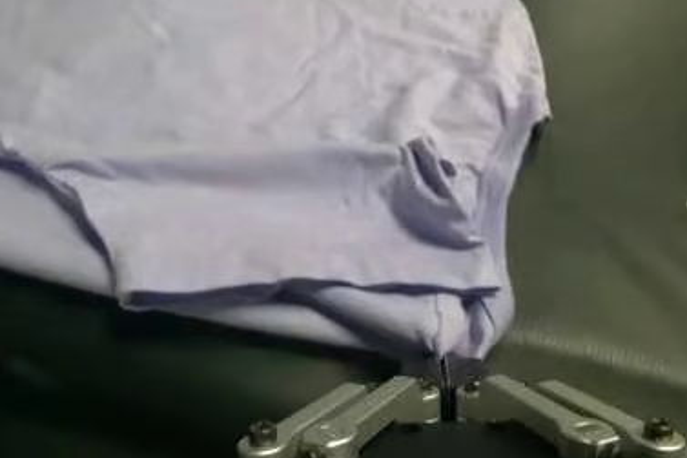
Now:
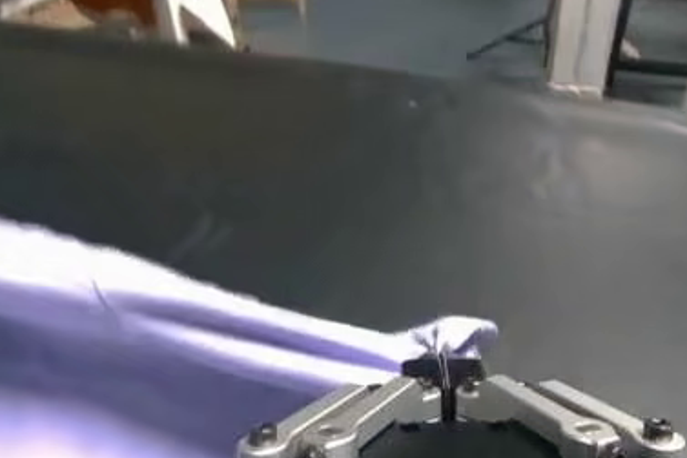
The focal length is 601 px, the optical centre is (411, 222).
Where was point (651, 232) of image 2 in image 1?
out of view
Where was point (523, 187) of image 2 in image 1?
out of view
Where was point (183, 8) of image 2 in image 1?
out of view
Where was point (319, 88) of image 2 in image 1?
out of view
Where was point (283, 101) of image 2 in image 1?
out of view
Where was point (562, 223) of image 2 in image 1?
out of view
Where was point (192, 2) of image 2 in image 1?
out of view
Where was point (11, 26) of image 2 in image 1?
out of view
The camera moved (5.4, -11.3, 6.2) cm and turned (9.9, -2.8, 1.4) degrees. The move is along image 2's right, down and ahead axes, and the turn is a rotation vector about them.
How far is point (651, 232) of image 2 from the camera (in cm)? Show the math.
Match in image 1: out of view, so can't triangulate
Depth ≈ 41.0 cm
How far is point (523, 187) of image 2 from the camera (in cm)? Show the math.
Match in image 1: out of view, so can't triangulate
Depth ≈ 44.5 cm
